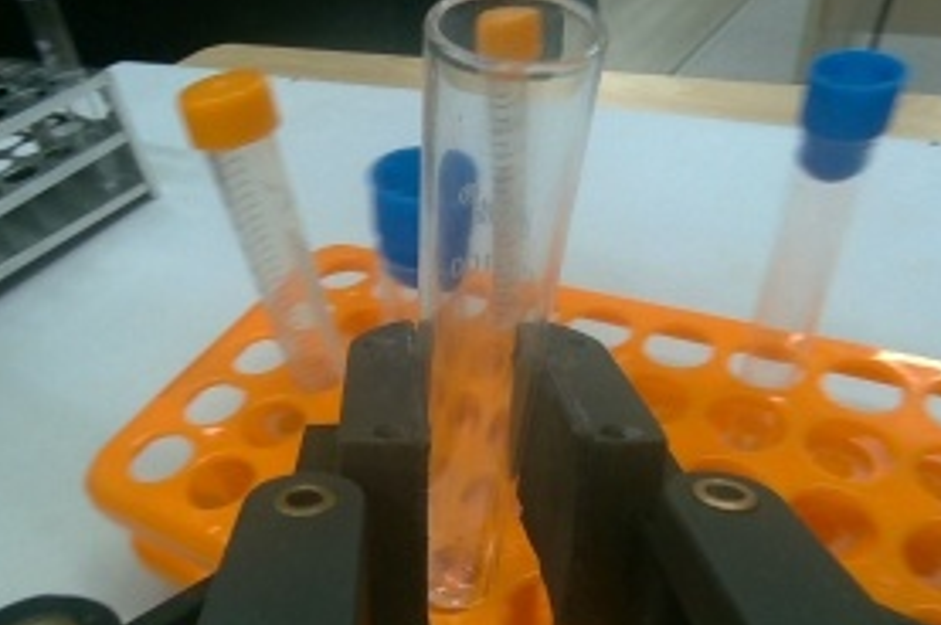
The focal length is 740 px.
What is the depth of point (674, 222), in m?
0.33
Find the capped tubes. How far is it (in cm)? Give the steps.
Position in the image: (266, 225)
Edges: (219, 77), (307, 388)
Size in pixels = sqrt((307 - 219)^2 + (388 - 77)^2) = 323 px
True size: about 8.3 cm
Depth = focal length * true size / size in pixels = 740 * 8.3 / 323 = 19.0 cm
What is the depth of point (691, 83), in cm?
48.0
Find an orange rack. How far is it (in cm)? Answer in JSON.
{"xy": [888, 497], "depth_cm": 15.6}
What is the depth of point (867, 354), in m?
0.19
